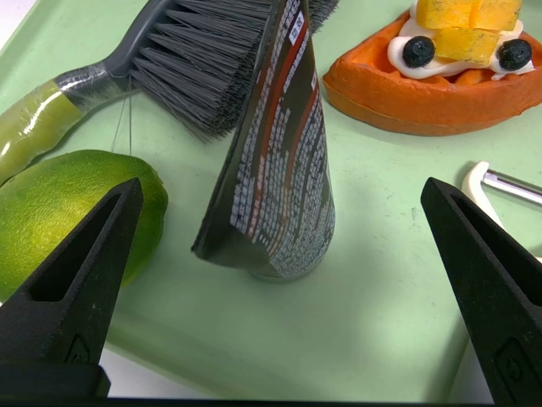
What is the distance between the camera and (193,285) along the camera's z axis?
0.18 m

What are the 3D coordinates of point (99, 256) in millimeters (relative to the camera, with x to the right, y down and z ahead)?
(-41, 13, 84)

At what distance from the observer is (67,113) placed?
196 mm

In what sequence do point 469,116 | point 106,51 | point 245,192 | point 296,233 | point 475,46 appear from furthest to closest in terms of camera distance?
1. point 106,51
2. point 469,116
3. point 475,46
4. point 296,233
5. point 245,192

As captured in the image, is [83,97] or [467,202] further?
[83,97]

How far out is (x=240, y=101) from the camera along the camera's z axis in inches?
7.93

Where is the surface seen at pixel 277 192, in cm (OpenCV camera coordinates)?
(0.1, -0.3, 8.8)

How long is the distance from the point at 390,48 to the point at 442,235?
4.21 inches

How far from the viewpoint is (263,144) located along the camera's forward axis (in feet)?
0.26

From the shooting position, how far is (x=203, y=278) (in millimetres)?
183

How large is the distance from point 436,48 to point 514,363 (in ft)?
0.45

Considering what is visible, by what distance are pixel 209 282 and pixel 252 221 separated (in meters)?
0.12

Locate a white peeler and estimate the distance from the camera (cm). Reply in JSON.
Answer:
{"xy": [540, 226], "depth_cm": 18.4}

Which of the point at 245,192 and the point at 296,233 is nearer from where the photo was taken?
the point at 245,192

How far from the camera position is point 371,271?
181 mm

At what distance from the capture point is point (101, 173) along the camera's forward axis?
143mm

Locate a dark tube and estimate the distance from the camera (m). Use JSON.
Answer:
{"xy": [280, 170], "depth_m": 0.090}

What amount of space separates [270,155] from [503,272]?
0.186ft

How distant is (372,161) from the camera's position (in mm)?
201

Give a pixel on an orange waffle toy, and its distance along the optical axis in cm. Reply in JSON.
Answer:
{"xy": [444, 85], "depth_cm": 17.2}
